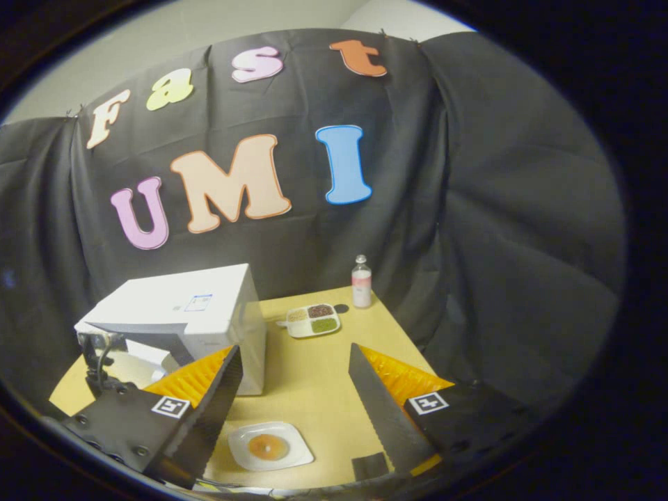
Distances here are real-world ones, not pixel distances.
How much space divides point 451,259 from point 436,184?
12.94 inches

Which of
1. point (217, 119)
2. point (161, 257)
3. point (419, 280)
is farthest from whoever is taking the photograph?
point (419, 280)

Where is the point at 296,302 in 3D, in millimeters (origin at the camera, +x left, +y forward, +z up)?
(131, 758, -209)

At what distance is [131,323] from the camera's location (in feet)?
0.895

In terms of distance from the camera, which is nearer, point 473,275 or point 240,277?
point 240,277

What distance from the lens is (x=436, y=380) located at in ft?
0.295

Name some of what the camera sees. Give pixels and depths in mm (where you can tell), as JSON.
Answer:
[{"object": "divided tray", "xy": [313, 319], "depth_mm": 640}, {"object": "bottle", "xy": [362, 280], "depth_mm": 646}, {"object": "microwave", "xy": [183, 313], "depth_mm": 319}, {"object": "plate", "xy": [296, 454]}]

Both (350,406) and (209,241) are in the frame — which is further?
(209,241)

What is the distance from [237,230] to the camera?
67.1cm

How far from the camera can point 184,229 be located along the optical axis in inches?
24.78

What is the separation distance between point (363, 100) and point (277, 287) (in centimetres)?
82.0

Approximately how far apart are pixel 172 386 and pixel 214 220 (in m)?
0.681

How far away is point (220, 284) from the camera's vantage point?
1.396 feet

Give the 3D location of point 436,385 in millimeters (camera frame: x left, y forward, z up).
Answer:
(-58, 86, -77)

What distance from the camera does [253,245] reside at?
27.56 inches

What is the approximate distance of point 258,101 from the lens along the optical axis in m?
0.532

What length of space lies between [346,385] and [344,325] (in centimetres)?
22.5

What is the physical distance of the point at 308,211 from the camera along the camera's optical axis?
698 millimetres
